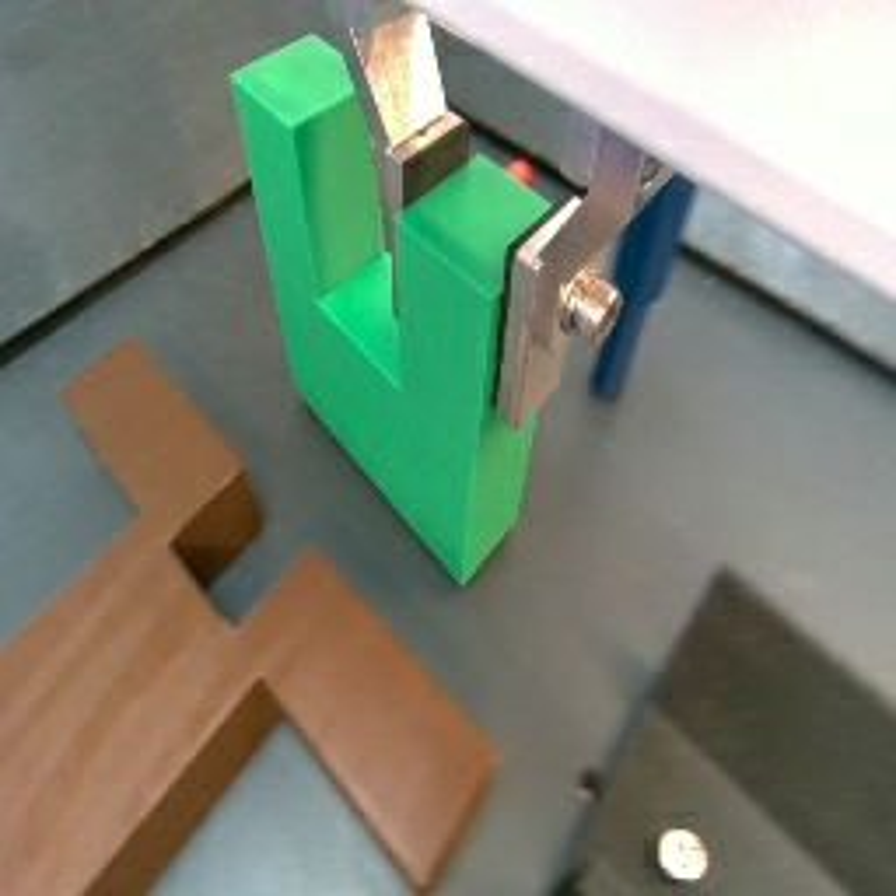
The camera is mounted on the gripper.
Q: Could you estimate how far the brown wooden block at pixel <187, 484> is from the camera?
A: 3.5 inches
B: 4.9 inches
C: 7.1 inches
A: C
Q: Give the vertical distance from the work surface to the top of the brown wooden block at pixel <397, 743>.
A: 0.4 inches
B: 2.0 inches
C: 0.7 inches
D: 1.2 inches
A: D
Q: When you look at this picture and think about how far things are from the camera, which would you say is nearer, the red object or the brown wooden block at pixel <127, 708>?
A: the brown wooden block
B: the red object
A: A
